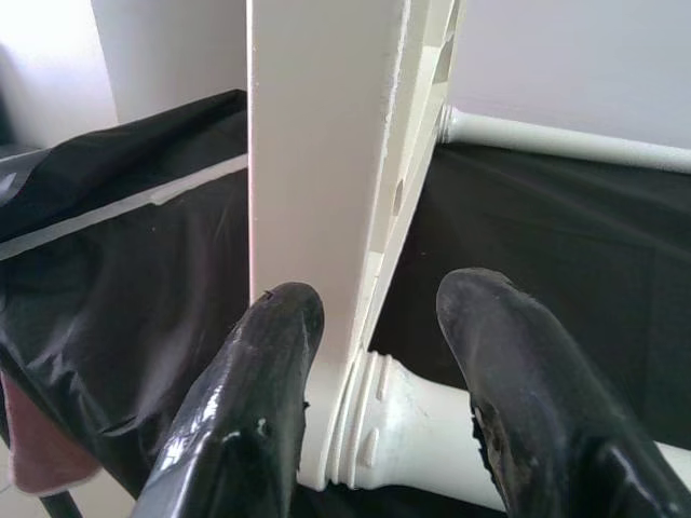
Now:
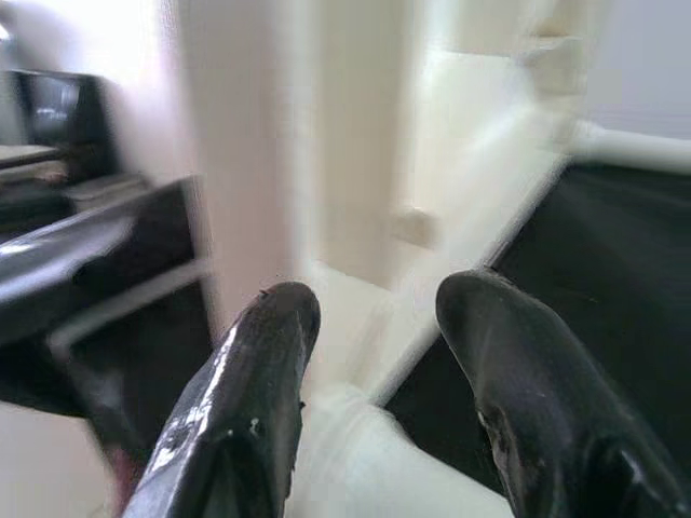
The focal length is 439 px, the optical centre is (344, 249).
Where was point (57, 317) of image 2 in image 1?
out of view
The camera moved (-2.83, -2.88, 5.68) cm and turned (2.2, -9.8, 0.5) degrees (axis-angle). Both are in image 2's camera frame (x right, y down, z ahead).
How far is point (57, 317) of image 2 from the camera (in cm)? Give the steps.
Same point in image 1: out of view, so can't triangulate
Estimated depth ≈ 25.5 cm
